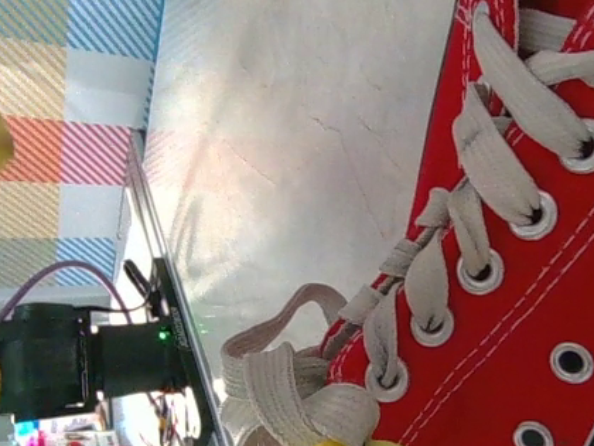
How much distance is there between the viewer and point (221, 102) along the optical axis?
1.323ft

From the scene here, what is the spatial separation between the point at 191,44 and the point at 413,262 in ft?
1.32

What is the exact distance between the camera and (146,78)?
678mm

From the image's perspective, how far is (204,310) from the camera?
437 millimetres

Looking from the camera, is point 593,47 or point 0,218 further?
point 0,218

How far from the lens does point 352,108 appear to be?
0.806 feet

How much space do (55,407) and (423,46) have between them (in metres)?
0.37

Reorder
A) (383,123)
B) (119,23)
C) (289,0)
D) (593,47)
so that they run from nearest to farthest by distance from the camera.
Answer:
(593,47), (383,123), (289,0), (119,23)

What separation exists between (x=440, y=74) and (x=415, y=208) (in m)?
0.04

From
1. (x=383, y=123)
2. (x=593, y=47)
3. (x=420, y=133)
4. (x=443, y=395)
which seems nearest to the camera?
(x=593, y=47)

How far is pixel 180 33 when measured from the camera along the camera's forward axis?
0.50 meters

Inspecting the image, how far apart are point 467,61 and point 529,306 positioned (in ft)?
0.21

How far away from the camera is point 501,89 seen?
110 millimetres

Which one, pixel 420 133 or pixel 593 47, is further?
pixel 420 133

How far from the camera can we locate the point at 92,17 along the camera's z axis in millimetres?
618

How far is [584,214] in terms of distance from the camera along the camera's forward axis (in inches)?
3.83

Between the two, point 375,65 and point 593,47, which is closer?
point 593,47

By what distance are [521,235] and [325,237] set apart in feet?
0.53

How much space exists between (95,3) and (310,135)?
433 millimetres

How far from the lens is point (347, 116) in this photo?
0.818 ft

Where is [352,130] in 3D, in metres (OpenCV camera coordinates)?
(0.025, -0.040, 0.245)

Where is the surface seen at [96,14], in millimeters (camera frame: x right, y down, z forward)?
(-207, -216, 618)

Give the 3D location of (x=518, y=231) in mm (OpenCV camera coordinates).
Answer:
(44, 2, 106)
